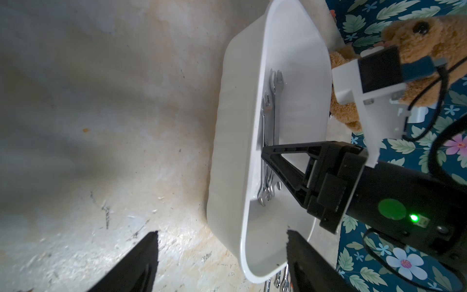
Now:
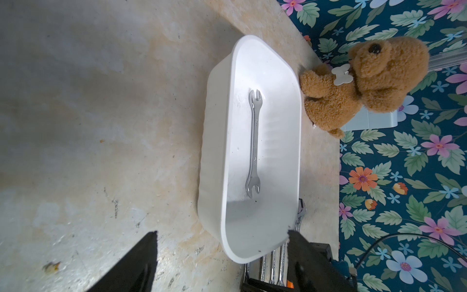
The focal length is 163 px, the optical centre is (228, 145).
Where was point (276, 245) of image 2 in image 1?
hidden
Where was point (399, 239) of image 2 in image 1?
hidden
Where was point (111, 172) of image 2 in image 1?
[100, 171]
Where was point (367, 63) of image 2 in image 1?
[408, 46]
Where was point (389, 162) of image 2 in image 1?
[402, 159]
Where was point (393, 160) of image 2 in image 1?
[407, 157]
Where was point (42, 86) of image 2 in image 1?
out of view
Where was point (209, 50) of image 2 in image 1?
[227, 15]
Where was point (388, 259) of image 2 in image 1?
[389, 255]
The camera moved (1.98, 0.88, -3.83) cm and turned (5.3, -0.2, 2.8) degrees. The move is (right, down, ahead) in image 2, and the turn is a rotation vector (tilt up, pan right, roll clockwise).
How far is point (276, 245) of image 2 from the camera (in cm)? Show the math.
Match in image 1: hidden, so can't triangulate
Depth by eye ≈ 21.1 cm
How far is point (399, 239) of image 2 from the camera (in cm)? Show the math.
Match in image 1: hidden, so can't triangulate
Depth by eye ≈ 55.4 cm
